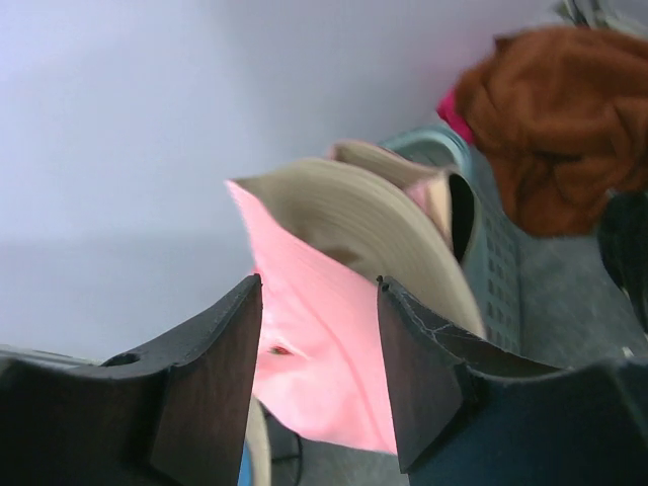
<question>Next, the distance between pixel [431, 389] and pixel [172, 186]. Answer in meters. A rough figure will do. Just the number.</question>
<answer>0.59</answer>
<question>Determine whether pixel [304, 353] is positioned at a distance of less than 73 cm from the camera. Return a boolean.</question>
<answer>True</answer>
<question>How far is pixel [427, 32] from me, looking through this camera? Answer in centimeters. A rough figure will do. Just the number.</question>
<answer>52</answer>
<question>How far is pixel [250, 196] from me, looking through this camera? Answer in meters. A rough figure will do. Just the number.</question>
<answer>0.29</answer>
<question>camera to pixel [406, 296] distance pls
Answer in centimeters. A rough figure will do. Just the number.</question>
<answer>12</answer>
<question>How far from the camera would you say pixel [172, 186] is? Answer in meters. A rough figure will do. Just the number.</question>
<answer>0.60</answer>
